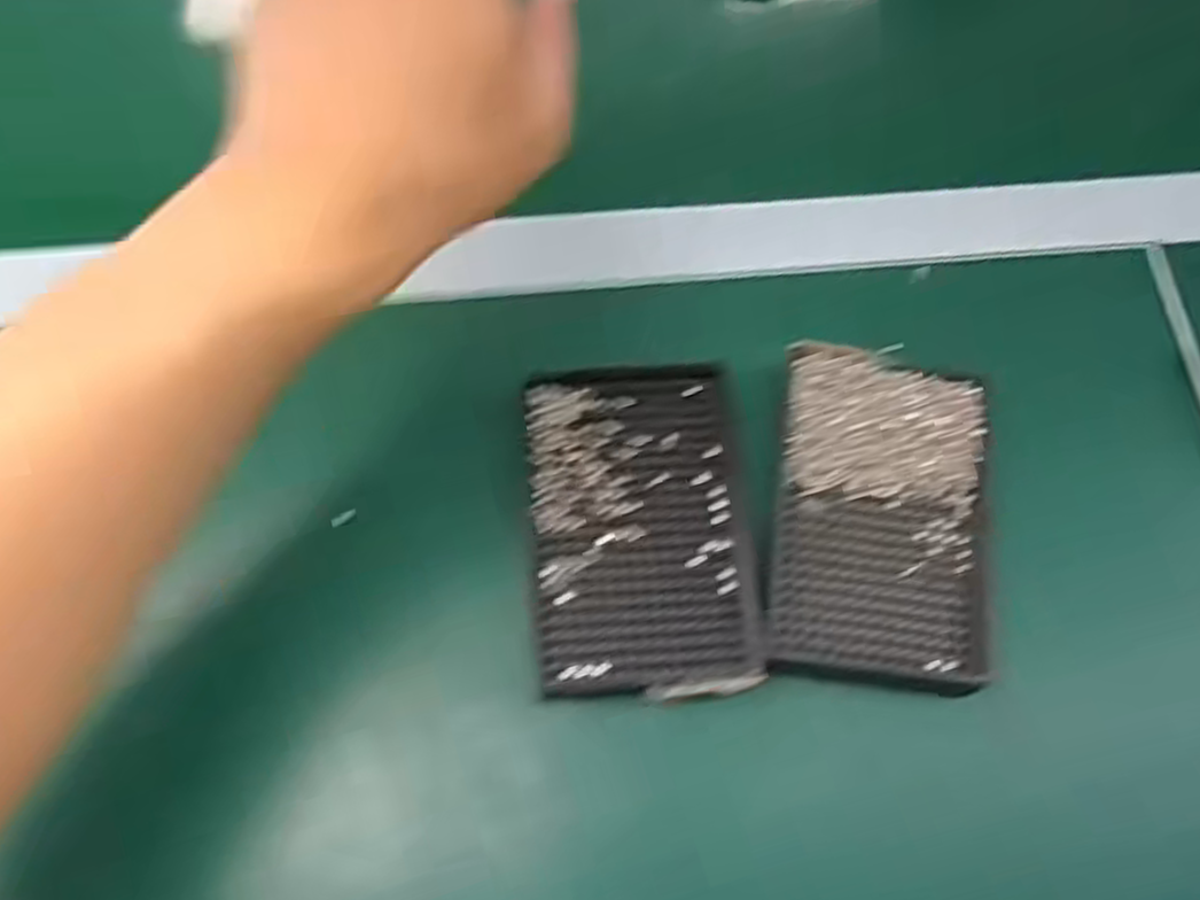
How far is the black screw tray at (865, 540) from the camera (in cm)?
38.1
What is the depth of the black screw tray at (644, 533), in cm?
37.5
